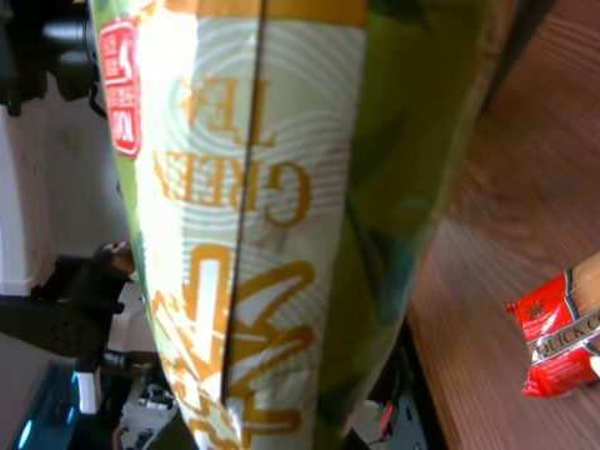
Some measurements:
### Camera-to-point at column 491, row 231 range in cm? Round it. Digits only.
46

### Which is farther away in this picture, the point at column 106, row 258 or the point at column 595, row 420?
point at column 106, row 258

### From where this photo was taken, how far away is the point at column 483, row 411 in cm? Round it. Digits only.
40

